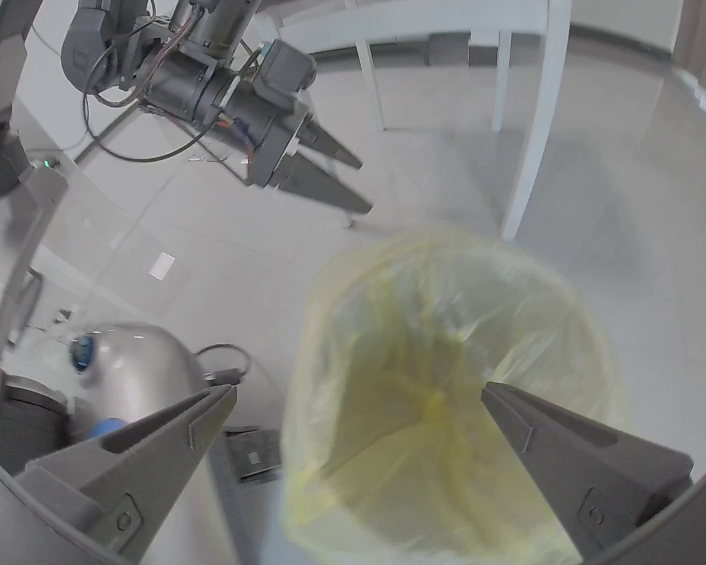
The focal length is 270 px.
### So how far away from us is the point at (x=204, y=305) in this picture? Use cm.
about 57.5 cm

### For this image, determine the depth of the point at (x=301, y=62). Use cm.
about 14.9 cm

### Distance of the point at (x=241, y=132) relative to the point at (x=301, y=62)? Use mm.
about 66 mm

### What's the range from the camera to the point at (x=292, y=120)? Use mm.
about 169 mm

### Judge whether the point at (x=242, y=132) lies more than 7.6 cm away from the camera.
yes

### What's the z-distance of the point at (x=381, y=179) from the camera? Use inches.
about 24.1 in

